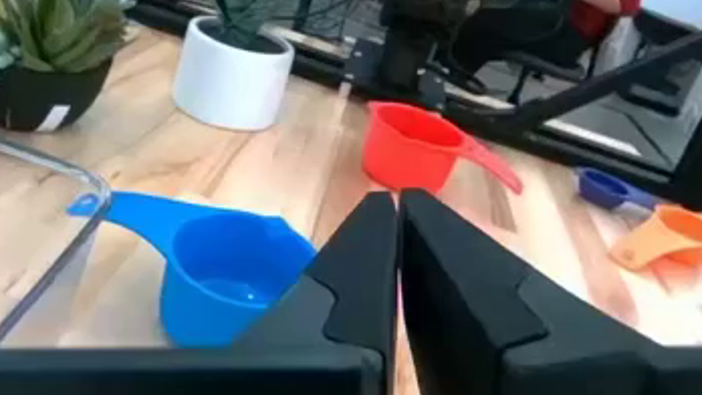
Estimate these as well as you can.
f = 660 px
Thinking about the blue cup at (237, 256), would the red measuring cup at (416, 146) need to go farther away from the camera or closer to the camera to end up in the same spot?
A. closer
B. farther
A

To place the red measuring cup at (416, 146) at the blue cup at (237, 256), would a person move it down or up in the picture?
A. up
B. down
B

From the camera's view, compared with the blue cup at (237, 256), is the red measuring cup at (416, 146) right or left?
A. right
B. left
A

